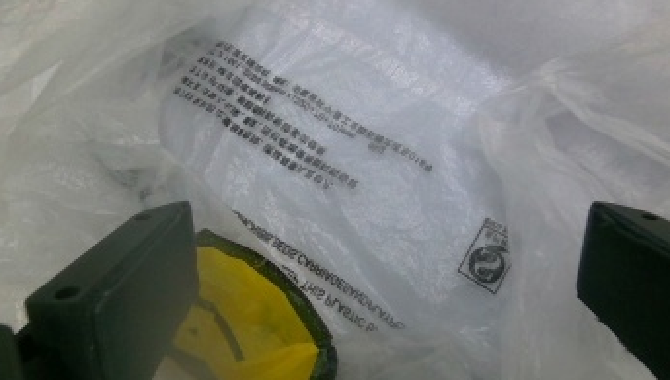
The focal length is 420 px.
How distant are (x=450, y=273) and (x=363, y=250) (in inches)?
1.15

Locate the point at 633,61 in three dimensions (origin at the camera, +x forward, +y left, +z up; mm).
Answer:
(150, -109, 47)

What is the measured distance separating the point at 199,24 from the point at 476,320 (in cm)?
15.0

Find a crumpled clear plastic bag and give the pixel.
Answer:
(345, 98)

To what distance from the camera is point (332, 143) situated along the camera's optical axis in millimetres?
152

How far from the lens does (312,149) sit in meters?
0.152

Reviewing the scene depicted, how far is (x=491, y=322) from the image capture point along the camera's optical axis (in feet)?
0.426

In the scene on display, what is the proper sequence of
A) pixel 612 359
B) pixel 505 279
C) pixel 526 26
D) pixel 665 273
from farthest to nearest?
pixel 526 26 → pixel 505 279 → pixel 612 359 → pixel 665 273

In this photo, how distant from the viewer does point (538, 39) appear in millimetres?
157

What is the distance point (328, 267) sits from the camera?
140 mm

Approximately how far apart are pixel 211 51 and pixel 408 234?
10.3 cm

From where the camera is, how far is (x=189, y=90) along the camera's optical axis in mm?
162

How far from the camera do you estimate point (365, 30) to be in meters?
0.165

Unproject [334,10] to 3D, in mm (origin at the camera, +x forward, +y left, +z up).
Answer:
(168, 0, 71)

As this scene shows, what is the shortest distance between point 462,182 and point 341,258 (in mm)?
49

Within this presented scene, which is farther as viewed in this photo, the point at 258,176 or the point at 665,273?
the point at 258,176

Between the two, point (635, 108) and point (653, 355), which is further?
point (635, 108)

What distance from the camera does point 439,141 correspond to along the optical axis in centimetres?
14.9
